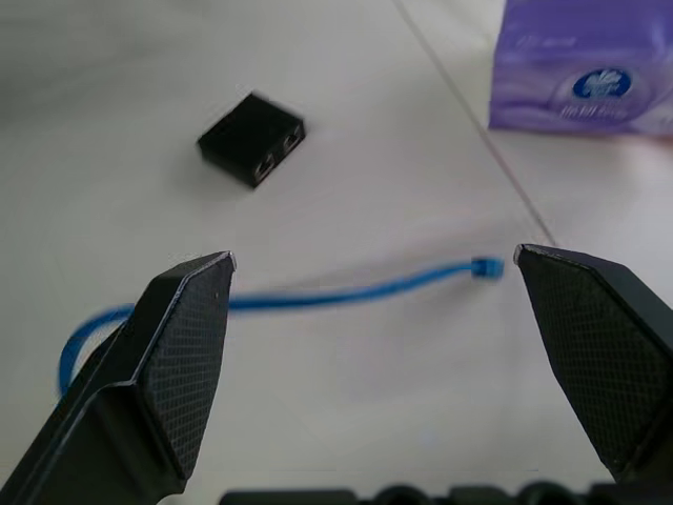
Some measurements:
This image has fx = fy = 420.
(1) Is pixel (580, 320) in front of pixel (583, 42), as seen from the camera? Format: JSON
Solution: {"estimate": true}
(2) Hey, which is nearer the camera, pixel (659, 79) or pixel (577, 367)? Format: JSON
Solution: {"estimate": "pixel (577, 367)"}
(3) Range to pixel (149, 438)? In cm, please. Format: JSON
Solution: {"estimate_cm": 6.4}
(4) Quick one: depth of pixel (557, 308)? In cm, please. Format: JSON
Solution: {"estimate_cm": 8.5}
